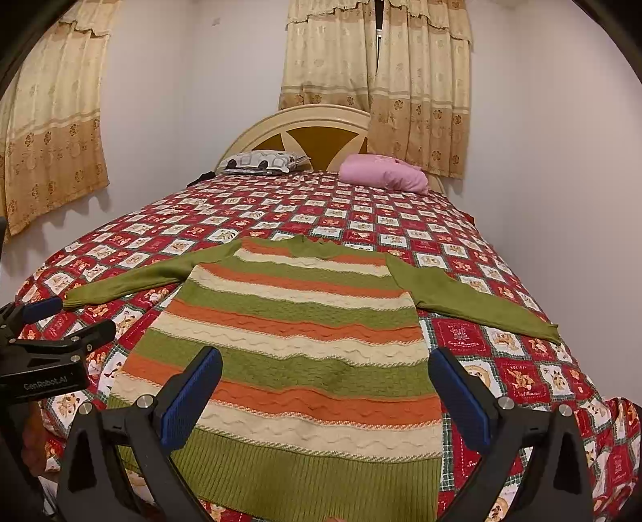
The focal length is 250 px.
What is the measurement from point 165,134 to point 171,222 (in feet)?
5.843

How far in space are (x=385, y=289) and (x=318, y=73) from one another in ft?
6.256

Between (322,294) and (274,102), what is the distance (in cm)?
196.1

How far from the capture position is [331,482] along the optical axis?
158 millimetres

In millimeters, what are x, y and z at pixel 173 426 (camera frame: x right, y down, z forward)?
(-50, 54, 58)

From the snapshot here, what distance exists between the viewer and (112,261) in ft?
1.666

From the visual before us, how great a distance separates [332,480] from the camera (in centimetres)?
16.0

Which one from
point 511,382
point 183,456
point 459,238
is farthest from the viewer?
point 459,238

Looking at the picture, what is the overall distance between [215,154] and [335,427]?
2365mm

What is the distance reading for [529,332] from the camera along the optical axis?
334mm

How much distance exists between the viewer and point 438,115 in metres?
1.489

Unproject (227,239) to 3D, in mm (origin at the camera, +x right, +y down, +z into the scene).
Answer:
(-252, -59, 635)

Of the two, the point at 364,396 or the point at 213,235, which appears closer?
the point at 364,396

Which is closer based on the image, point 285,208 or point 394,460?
point 394,460

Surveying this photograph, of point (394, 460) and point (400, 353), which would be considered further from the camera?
point (400, 353)

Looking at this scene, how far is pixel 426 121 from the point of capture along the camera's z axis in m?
1.523

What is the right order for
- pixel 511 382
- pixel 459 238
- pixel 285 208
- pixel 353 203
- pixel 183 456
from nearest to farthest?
pixel 183 456 < pixel 511 382 < pixel 459 238 < pixel 285 208 < pixel 353 203

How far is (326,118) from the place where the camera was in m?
1.696

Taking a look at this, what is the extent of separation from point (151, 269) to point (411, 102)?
1911mm

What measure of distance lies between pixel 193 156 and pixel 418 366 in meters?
2.530

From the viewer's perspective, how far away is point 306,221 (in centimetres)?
77.7

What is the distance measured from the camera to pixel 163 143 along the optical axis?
1.814m

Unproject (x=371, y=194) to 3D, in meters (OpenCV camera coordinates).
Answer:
(0.257, -0.344, 1.226)
